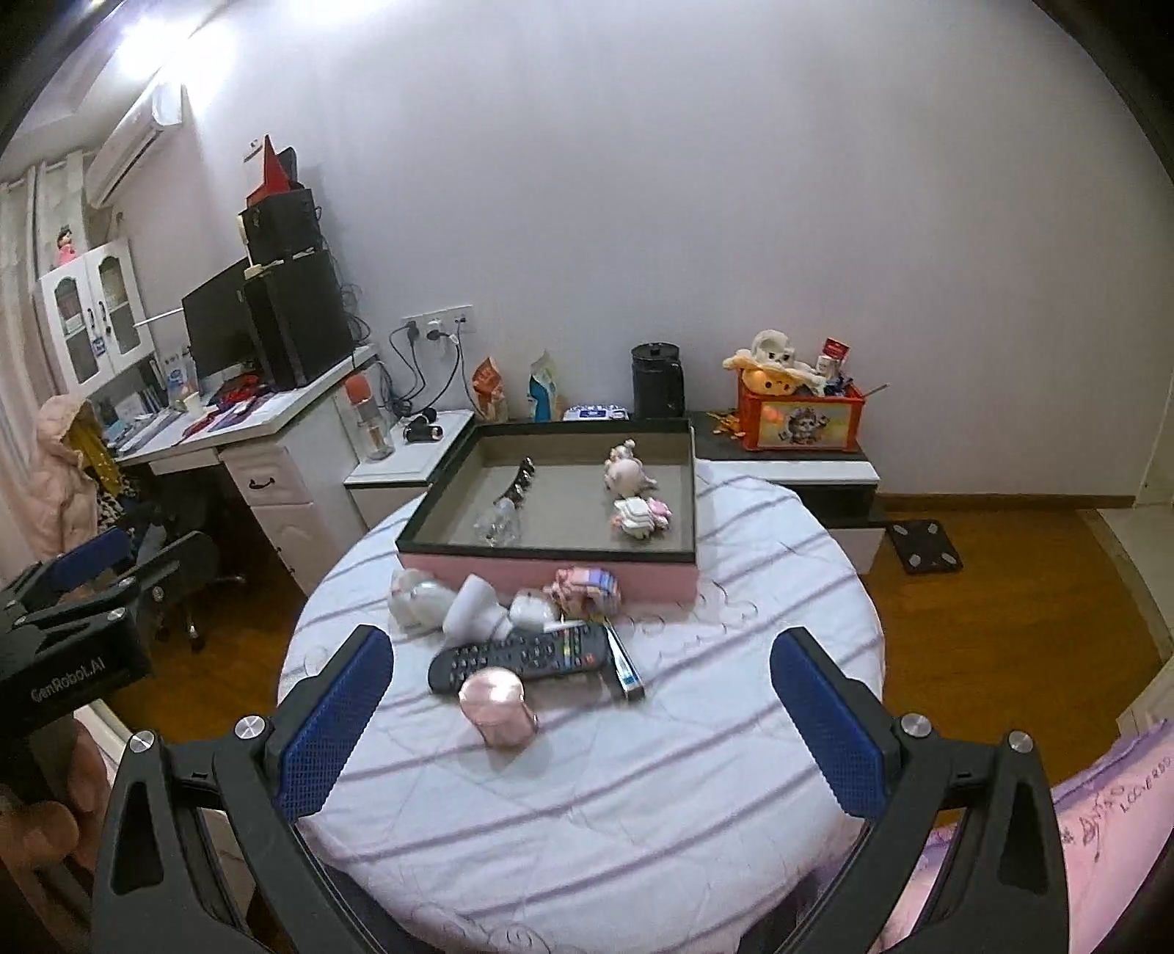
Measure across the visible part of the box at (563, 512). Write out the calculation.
True size ≈ 29.9 cm
Endpoints: (413, 516), (694, 510)
Size in the image = √((694 − 413)² + (516 − 510)²) = 281 px
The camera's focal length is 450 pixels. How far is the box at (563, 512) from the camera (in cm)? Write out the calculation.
Depth = focal length × true size ÷ size in the image = 450 × 29.9 ÷ 281 = 47.9 cm
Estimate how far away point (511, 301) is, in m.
1.226
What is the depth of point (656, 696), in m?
0.315
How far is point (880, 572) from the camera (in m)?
1.210
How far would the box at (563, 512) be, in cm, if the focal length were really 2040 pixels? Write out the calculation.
Depth = focal length × true size ÷ size in the image = 2040 × 29.9 ÷ 281 = 217.1 cm
